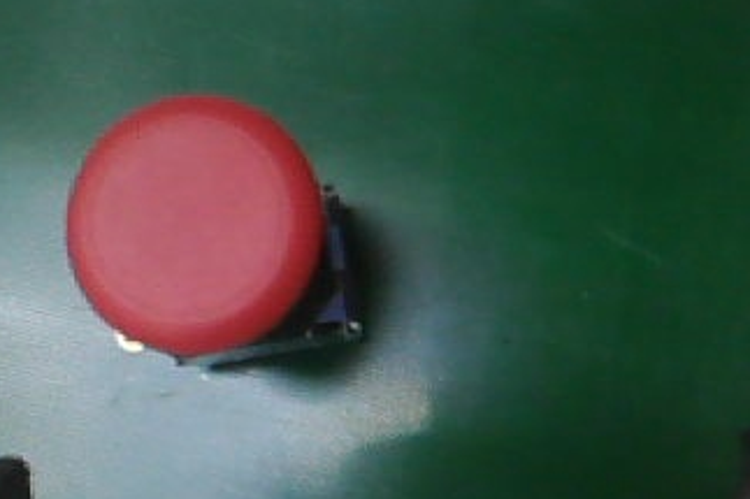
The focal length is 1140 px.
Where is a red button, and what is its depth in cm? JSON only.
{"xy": [193, 205], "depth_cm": 16.6}
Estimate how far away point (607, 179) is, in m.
0.240
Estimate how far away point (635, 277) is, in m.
0.236
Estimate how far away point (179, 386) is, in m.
0.237
